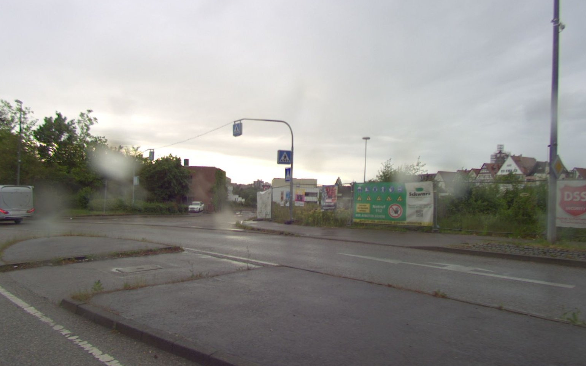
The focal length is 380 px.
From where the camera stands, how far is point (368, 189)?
16.6 meters

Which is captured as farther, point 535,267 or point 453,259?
point 453,259

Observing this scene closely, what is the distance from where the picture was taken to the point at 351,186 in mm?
17100

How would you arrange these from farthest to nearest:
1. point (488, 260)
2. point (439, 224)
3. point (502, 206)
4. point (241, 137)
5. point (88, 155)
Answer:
point (88, 155), point (241, 137), point (502, 206), point (439, 224), point (488, 260)

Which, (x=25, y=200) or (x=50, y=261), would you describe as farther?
(x=25, y=200)

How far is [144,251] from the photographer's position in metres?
9.76

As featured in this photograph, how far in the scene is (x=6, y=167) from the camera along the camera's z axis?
34214 mm

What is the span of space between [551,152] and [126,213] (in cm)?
3372

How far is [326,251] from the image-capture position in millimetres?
10498

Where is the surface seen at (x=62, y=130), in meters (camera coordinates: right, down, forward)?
(-23.96, -5.35, 37.99)

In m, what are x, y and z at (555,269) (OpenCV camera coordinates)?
(5.21, 1.69, 7.93)

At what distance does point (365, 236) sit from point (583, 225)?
6.71 meters

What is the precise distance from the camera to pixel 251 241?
42.1ft

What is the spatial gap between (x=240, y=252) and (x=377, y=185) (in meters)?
8.18

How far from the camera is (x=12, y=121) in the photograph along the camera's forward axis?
49.7 m

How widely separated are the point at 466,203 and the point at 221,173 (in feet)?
183

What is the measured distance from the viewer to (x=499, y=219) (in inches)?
584

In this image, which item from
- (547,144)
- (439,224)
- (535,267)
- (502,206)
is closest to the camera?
(535,267)

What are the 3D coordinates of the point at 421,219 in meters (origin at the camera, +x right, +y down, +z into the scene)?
(5.00, 1.42, 15.30)

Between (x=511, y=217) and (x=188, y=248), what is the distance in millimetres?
11546

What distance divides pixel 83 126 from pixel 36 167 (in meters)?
6.30

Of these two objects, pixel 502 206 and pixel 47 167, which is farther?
pixel 47 167

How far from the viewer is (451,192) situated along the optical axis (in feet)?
57.9
